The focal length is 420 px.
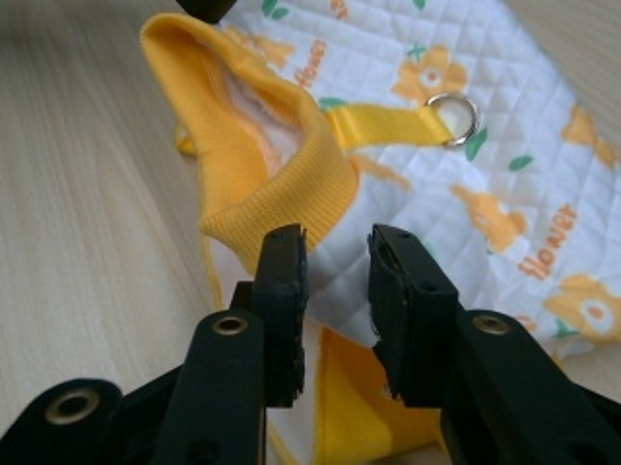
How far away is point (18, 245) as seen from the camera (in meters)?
0.16

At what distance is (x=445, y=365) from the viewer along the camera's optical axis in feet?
0.24

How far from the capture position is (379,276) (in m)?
0.09

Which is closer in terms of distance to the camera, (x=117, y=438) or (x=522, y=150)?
(x=117, y=438)

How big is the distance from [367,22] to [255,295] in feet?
0.51

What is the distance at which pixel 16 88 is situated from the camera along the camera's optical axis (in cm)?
20.7

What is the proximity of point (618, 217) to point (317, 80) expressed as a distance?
0.12 meters

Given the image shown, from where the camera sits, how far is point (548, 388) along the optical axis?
0.176ft

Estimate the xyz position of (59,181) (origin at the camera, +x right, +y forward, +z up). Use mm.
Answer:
(-109, 179, 22)

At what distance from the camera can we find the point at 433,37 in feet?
0.58

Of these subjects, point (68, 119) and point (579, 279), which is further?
point (68, 119)

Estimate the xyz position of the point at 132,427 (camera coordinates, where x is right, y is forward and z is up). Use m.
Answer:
(-0.026, 0.060, -0.028)

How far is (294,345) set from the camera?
72 millimetres

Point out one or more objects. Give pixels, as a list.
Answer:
- metal D-ring (455, 119)
- yellow collar (278, 165)

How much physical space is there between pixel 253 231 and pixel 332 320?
2.9 centimetres

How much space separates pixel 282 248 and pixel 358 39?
0.13m

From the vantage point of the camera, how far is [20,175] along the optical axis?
18.0 centimetres
